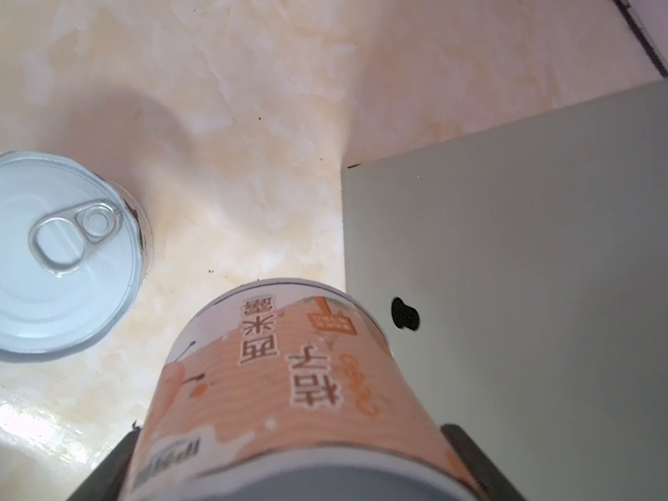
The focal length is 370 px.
At what distance from the camera does the surface at 39,352 appear?
1: 3.3 centimetres 2: 12.9 centimetres 3: 1.7 centimetres 4: 6.5 centimetres
Answer: 2
How far does the surface at 255,211 lie from the point of view of this shot?
1: 15.5 centimetres 2: 21.9 centimetres 3: 11.0 centimetres
Answer: 2
What's the straight distance from the surface at 35,291 over to the surface at 39,352?
Answer: 2.2 centimetres
Which is closer to where the photo was taken from, the surface at 651,194 or the surface at 511,232?
1: the surface at 651,194 2: the surface at 511,232
Answer: 1
How far back from the lens is the surface at 560,161?
1: 19.0 centimetres 2: 11.2 centimetres 3: 32.0 centimetres
Answer: 2
Of the surface at 346,362 and the surface at 35,291, which sits deeper in the scene?
1: the surface at 35,291 2: the surface at 346,362
Answer: 1
How far is the surface at 511,232 located from the surface at 346,362?
1: 2.6 centimetres 2: 4.6 centimetres 3: 14.1 centimetres 4: 8.1 centimetres
Answer: 4
